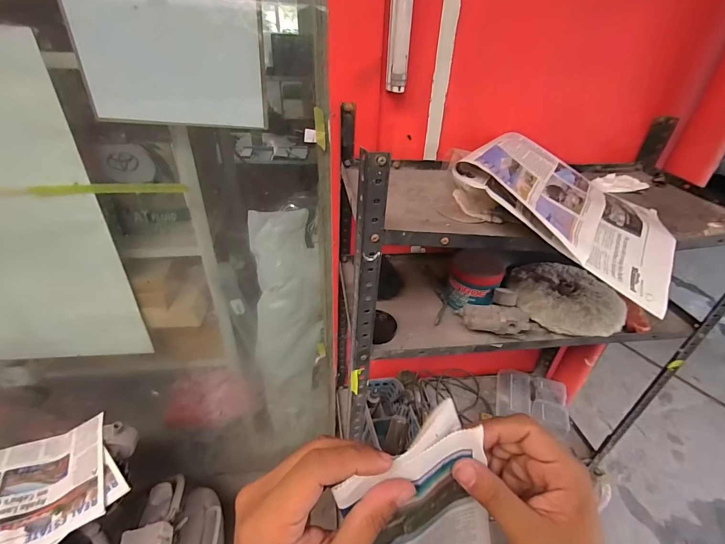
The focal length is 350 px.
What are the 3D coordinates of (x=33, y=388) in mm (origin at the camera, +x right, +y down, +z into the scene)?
(-994, 354, 1049)

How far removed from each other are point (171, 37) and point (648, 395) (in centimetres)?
119.5

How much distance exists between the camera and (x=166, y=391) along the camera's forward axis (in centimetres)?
110.0

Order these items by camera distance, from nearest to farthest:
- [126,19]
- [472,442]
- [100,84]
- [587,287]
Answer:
[472,442], [126,19], [100,84], [587,287]

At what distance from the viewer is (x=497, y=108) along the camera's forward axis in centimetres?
74.0

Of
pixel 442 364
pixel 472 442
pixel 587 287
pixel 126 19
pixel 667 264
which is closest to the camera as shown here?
pixel 472 442

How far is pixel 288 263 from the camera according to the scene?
91.3 cm

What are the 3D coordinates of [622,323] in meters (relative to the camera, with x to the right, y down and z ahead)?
(0.496, 0.098, 0.661)

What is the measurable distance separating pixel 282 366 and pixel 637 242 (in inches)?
37.84

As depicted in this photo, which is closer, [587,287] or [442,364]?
[587,287]

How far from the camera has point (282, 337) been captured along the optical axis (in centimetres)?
103.6

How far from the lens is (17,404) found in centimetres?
106.3

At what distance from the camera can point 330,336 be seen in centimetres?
100.1

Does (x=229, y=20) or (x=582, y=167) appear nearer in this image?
(x=229, y=20)

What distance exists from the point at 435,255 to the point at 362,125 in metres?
0.37

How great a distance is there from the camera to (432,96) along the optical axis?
658mm

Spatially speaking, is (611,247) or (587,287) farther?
(587,287)

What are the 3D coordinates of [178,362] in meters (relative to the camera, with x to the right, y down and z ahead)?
(-0.545, 0.266, 1.024)

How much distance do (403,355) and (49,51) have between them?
30.47 inches

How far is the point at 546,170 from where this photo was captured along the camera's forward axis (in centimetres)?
59.6

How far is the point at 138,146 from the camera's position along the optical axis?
2.632 ft

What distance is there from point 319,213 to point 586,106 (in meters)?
0.62

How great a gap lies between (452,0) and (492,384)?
3.347ft
